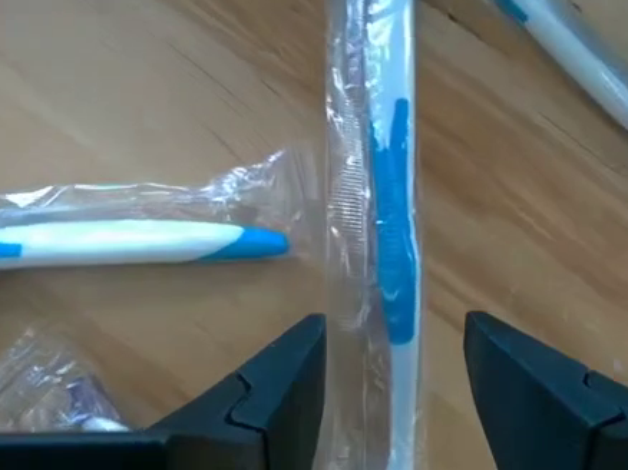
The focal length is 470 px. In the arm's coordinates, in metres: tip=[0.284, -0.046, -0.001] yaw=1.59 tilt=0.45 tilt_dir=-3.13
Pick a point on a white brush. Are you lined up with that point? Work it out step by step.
White brush: pixel (106, 245)
Spot straight below the gripper: (402, 328)
Gap right in the image ≈ -0.070 m
Gap up in the image ≈ 0.018 m
Image right, in the arm's axes = (cos(yaw), sin(yaw)) = (cos(1.59), sin(1.59)) = (-0.019, 1.000)
Image up, in the arm's axes = (-sin(yaw), cos(yaw)) = (-1.000, -0.019)
Move = gap right × image right + gap up × image up = -0.070 × (-0.019, 1.000) + 0.018 × (-1.000, -0.019) = (-0.017, -0.070) m
Target = tip + move = (0.284, -0.046) + (-0.017, -0.070) = (0.267, -0.116) m
Distance to move = √((-0.017)² + (-0.070)²) = 0.072 m
Lined up (within 0.02 m)? 0.072 ≥ 0.02, so no
